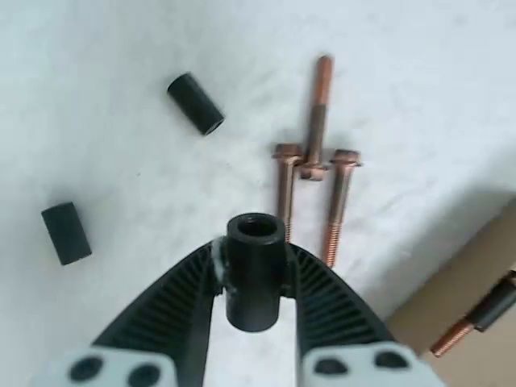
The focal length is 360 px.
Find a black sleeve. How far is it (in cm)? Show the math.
Location: (256, 282)
Edge pixels: (243, 215), (265, 330)
Size in pixels = √((265 - 243)² + (330 - 215)²) = 117 px
Physical size ≈ 4.0 cm
Depth = focal length · physical size / size in pixels = 360 · 4.0 / 117 = 12.3 cm
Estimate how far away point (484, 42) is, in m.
0.214
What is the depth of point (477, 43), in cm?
21.4
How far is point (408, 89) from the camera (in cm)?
21.5
